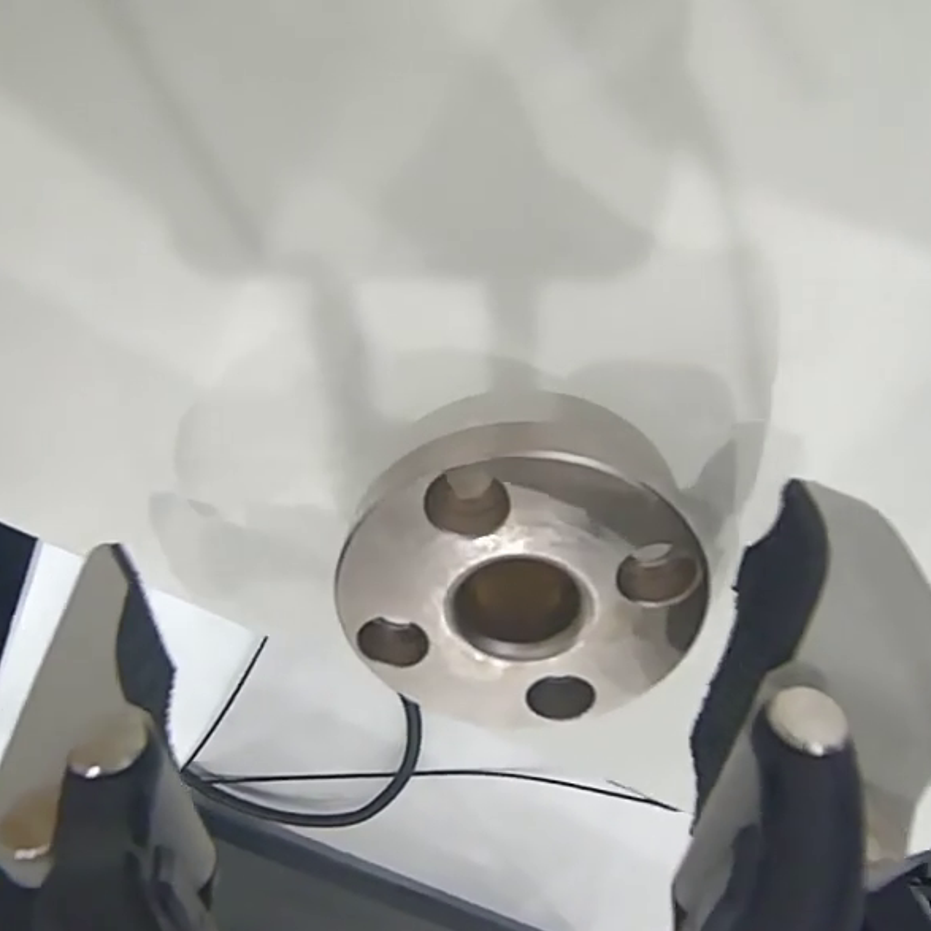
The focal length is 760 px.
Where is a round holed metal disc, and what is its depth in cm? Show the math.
Position in the image: (522, 573)
Endpoints: (342, 627), (689, 525)
Span in the image = sqrt((689 - 342)**2 + (627 - 525)**2) = 362 px
Physical span ~ 5.6 cm
Depth = focal length * physical span / span in the image = 760 * 5.6 / 362 = 11.8 cm
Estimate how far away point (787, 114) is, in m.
0.091
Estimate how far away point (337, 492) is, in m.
0.132
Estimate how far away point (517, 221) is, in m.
0.101
